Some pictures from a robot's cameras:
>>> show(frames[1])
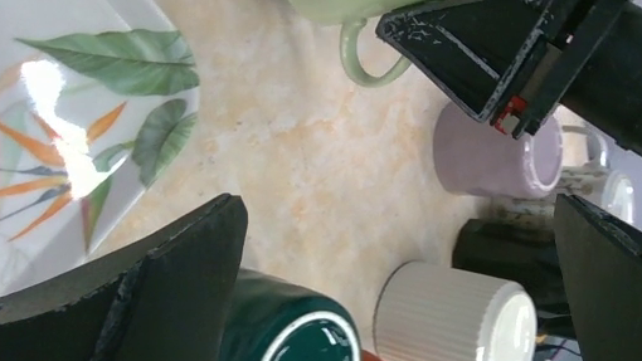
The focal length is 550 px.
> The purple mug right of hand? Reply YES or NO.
YES
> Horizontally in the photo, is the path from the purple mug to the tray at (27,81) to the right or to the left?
left
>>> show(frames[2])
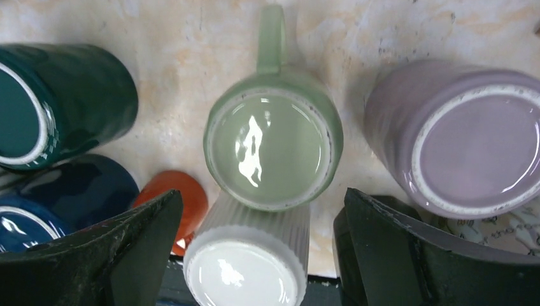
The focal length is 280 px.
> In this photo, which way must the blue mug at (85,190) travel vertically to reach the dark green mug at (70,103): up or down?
up
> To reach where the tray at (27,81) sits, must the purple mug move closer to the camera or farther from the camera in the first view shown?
closer
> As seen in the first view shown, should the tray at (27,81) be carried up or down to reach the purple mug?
down
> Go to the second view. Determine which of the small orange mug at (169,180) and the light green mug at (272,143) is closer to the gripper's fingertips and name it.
light green mug
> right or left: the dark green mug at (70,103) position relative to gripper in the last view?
left
